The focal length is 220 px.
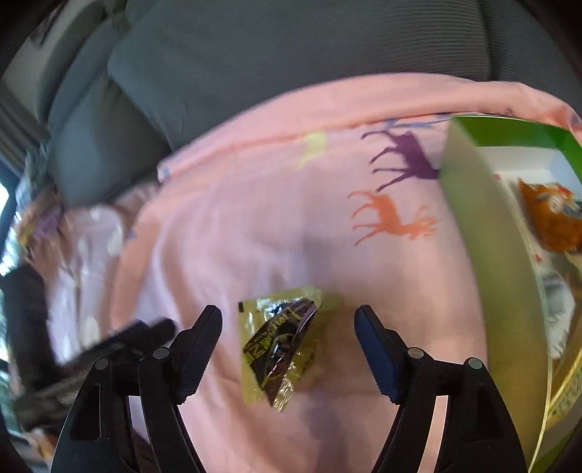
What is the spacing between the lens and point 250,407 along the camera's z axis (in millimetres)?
147

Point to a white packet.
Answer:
[557,306]

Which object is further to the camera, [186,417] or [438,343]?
[186,417]

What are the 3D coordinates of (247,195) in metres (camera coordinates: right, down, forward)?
(-0.050, -0.063, 0.262)

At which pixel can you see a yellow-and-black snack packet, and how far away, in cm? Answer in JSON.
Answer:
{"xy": [284, 342], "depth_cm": 12.9}

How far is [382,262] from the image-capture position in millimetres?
164

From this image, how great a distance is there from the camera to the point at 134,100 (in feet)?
0.96

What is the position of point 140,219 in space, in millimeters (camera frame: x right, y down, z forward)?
(-252, -49, 320)

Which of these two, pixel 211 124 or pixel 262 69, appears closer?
pixel 262 69

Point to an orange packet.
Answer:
(549,218)

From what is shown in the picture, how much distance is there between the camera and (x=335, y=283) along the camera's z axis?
17.2cm

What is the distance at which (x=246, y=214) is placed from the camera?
0.25m

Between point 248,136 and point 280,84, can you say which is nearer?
point 280,84

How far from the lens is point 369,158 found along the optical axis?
0.21 metres

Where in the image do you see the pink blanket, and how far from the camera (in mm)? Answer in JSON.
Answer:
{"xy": [255, 237], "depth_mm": 227}

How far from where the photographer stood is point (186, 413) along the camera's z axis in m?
0.16

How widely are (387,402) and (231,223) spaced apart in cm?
23.1

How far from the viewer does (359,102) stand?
0.23 metres

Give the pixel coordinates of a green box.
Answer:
[484,237]

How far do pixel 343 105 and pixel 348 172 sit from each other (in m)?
0.11

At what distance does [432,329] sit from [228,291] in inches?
7.06

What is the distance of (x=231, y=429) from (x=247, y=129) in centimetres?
36.3
